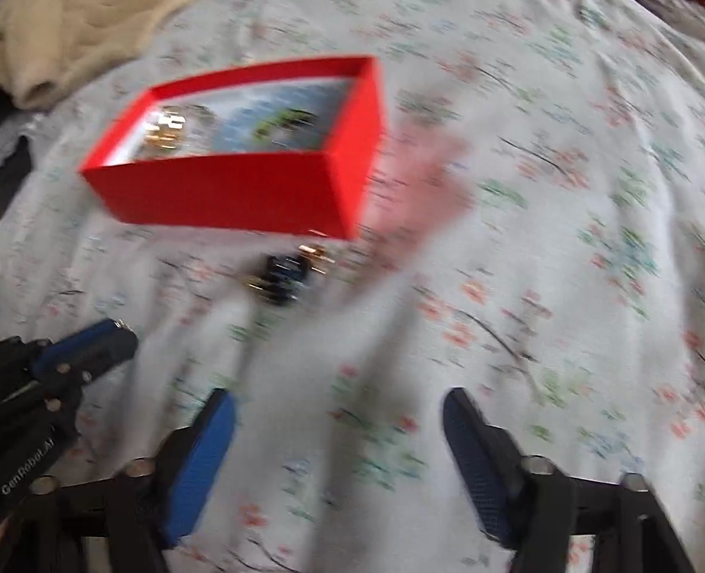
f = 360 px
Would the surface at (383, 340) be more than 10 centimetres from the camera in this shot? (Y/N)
Y.
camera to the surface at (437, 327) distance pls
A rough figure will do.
14 centimetres.
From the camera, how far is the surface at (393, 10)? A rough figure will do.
28 centimetres.
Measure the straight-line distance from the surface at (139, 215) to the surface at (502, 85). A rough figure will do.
26 centimetres.
